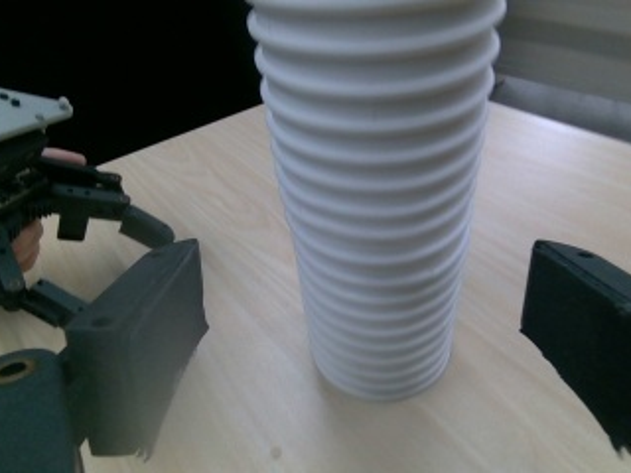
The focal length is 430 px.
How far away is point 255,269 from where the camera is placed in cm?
34.2

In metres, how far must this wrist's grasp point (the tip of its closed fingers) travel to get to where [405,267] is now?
0.074

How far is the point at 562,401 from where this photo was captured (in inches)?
9.13

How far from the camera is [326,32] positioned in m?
0.130

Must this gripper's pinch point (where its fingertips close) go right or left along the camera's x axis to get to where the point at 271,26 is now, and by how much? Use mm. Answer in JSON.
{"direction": "left", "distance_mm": 26}

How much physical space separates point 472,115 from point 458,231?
54 mm

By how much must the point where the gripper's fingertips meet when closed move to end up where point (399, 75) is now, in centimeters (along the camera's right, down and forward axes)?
(1.5, -5.9, 2.1)

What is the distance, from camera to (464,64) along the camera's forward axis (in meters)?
0.137

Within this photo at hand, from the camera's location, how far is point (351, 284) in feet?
0.614

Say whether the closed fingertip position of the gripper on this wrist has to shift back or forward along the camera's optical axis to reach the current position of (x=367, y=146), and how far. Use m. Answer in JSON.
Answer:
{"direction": "forward", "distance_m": 0.036}

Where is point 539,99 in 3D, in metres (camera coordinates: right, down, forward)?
(0.995, -0.609, 1.872)

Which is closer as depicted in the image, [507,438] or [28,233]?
[507,438]

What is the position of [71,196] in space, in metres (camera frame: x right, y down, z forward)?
(-0.162, -0.027, 0.287)

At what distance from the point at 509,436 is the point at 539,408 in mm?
25

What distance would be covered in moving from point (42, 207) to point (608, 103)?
1999 mm

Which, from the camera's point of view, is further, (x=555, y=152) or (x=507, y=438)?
(x=555, y=152)

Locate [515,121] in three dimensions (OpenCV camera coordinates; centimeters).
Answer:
(23.0, -13.3, 48.5)

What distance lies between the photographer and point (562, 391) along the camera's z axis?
0.776 ft

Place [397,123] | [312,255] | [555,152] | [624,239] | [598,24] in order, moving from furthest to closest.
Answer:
1. [598,24]
2. [555,152]
3. [624,239]
4. [312,255]
5. [397,123]

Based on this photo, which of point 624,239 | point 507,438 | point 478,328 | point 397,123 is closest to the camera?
point 397,123

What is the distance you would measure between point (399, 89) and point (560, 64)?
70.08 inches

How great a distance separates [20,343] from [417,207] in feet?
0.981

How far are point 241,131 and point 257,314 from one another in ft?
0.997

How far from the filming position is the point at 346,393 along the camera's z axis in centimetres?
25.0

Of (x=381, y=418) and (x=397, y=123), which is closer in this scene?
(x=397, y=123)

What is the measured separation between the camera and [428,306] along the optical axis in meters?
0.201

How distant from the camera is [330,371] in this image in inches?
9.72
